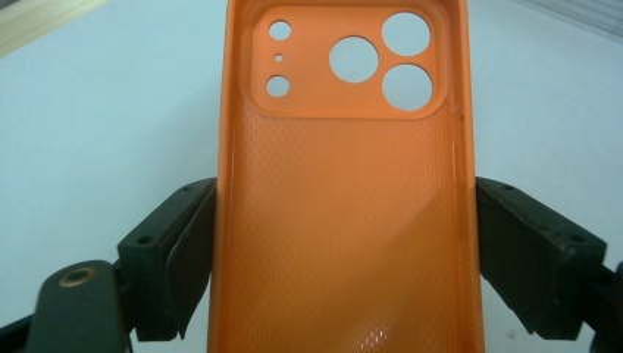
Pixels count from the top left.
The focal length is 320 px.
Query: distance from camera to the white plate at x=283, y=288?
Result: I can't spot any white plate.
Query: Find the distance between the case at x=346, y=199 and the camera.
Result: It's about 9.1cm away.
